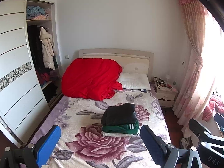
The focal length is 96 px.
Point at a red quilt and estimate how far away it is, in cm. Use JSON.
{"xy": [90, 80], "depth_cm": 136.8}
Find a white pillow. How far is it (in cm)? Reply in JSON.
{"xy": [135, 83], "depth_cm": 145.2}
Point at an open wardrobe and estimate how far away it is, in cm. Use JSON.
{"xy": [42, 61], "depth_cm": 209.6}
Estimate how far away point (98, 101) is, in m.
1.206
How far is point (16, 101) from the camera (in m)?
1.129
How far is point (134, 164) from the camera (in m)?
0.551
